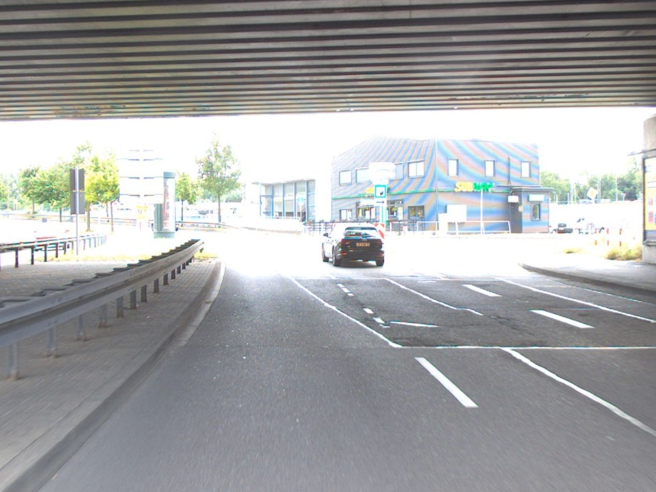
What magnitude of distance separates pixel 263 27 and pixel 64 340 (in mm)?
8868

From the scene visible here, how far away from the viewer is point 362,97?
26.5 m

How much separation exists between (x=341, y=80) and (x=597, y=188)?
1980 cm

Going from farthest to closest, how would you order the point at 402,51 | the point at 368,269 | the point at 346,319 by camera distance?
the point at 368,269 → the point at 402,51 → the point at 346,319

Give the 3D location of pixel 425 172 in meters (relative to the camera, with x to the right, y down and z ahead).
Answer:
(7.86, -5.66, 70.02)

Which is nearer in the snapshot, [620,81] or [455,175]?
[620,81]

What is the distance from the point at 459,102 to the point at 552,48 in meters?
8.52

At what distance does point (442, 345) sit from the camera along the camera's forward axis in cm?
1176

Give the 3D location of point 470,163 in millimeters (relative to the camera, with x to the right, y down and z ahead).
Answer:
(11495, -6366, 70298)

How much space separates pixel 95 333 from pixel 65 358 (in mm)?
2123

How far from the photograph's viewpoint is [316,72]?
2213cm

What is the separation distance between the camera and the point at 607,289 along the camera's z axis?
69.9ft

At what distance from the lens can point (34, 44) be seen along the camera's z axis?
17.9 metres

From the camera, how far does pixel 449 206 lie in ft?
227

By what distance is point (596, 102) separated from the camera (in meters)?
27.9

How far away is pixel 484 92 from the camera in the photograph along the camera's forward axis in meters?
25.7

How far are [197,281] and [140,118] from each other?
448 inches

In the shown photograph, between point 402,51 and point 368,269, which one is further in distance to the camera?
point 368,269

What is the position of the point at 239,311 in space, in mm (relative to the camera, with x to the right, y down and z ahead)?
(-1609, 1136, 15814)

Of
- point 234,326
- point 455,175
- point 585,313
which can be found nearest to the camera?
point 234,326

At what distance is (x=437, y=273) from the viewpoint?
26.8 metres

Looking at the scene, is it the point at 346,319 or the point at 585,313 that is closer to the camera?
the point at 346,319

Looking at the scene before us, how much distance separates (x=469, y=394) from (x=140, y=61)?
14.1m
